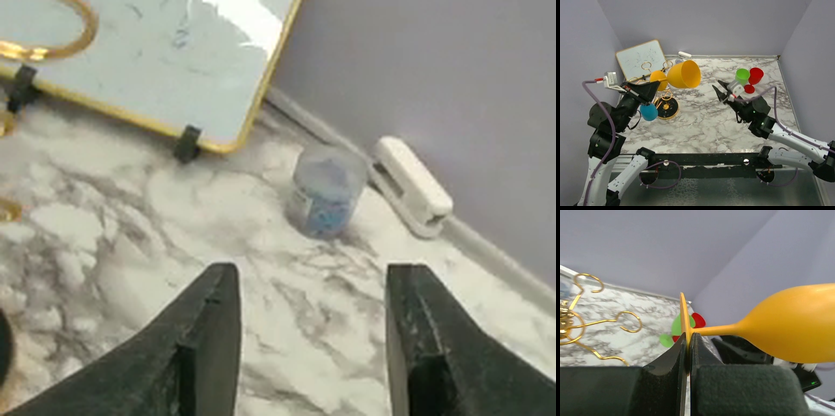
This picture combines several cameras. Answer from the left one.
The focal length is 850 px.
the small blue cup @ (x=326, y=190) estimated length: 8 centimeters
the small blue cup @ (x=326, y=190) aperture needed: 5 centimeters
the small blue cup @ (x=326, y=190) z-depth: 68 centimeters
